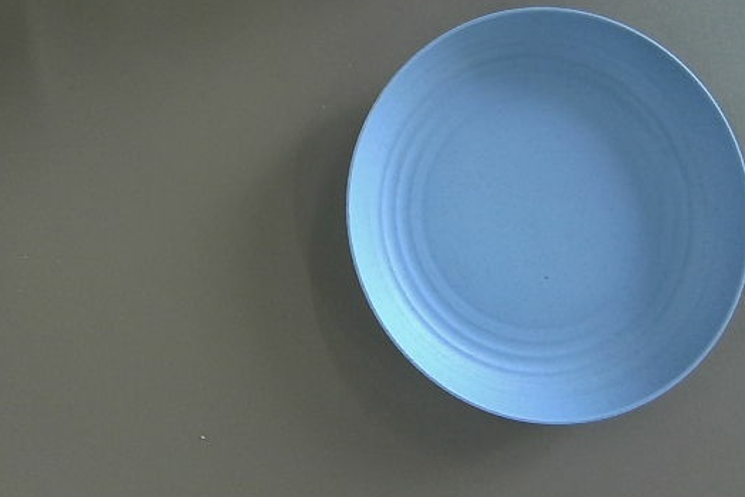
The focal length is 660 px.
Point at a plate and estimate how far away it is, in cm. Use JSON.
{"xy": [551, 205], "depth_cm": 38.3}
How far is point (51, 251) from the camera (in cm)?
36.3
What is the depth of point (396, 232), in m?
0.368
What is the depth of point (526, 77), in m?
0.386
